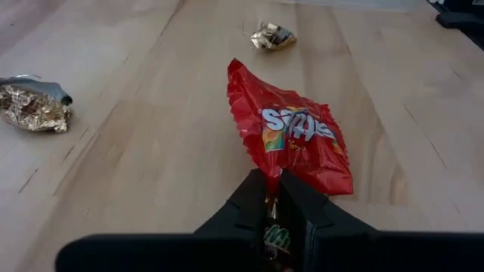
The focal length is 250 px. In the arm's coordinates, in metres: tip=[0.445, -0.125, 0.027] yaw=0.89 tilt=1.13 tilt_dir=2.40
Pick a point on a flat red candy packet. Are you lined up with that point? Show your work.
Flat red candy packet: at (297, 137)
Where the gripper would land if lowered vertically: (266, 180)
Gap right in the image: about 0.010 m
Gap up in the image: about 0.010 m
Image right, in the arm's axes = (cos(yaw), sin(yaw)) = (cos(0.89), sin(0.89)) = (0.629, 0.777)
Image up, in the arm's axes = (-sin(yaw), cos(yaw)) = (-0.777, 0.629)
Move = gap right * image right + gap up * image up = 0.010 * (0.629, 0.777) + 0.010 * (-0.777, 0.629) = (-0.001, 0.014) m
New position = tip + move = (0.445, -0.125) + (-0.001, 0.014) = (0.444, -0.111) m
Length of the move = sqrt((-0.001)^2 + 0.014^2) = 0.014 m
Lined up (within 0.02 m)? 0.014 < 0.02, so yes
